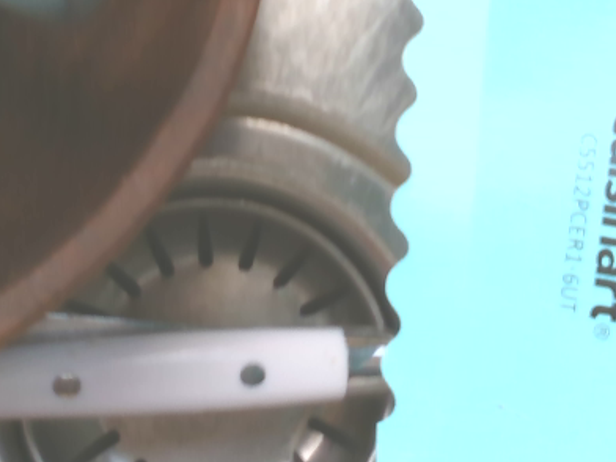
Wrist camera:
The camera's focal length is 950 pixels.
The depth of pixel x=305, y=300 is 20.1 centimeters.
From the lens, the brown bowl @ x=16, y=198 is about 17.8 centimeters away.
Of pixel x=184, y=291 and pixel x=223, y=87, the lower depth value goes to pixel x=223, y=87.
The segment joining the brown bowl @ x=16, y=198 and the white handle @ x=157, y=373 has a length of 4.2 centimeters.
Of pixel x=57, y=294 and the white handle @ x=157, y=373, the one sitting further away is the white handle @ x=157, y=373.
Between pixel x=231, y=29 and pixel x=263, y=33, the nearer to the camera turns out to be pixel x=231, y=29.
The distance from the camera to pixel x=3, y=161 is 18.2 centimeters.
